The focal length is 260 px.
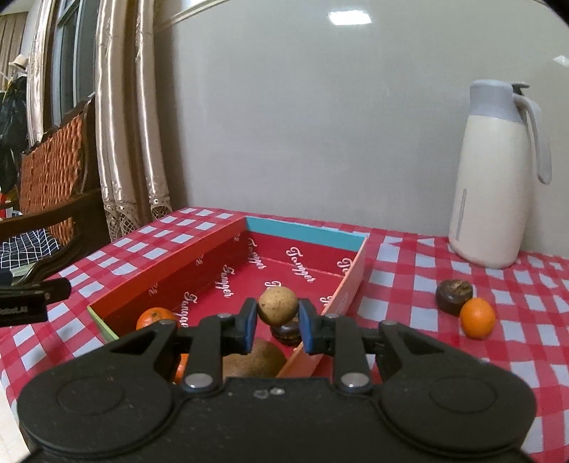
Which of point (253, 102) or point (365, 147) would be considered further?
point (253, 102)

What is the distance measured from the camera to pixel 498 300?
0.229 m

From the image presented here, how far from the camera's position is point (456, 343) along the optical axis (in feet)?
0.631

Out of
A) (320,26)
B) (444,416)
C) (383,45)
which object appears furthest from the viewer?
(320,26)

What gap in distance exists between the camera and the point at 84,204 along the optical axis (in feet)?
2.054

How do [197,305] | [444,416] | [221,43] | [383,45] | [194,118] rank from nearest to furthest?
1. [444,416]
2. [197,305]
3. [383,45]
4. [221,43]
5. [194,118]

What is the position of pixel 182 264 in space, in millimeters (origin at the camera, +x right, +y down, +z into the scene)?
(-103, 25, 271)

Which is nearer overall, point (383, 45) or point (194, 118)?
point (383, 45)

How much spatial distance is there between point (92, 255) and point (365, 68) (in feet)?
1.976

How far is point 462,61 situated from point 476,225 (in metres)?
0.298

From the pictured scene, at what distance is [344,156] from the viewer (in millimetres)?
476

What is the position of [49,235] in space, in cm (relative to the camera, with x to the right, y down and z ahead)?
(-92.3, -2.4, 77.6)

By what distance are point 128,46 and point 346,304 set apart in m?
0.775

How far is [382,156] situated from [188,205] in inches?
20.53

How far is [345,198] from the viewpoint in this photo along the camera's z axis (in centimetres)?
50.6

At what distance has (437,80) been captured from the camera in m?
0.336

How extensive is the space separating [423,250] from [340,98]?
307 mm

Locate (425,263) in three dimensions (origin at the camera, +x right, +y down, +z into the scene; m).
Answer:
(0.203, 0.030, 0.324)

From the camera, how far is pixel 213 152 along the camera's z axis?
60.7cm

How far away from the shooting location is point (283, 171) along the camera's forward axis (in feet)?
1.791

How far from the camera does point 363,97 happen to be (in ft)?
1.357

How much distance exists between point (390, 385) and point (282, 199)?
0.534 m

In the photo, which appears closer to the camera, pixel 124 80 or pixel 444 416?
pixel 444 416
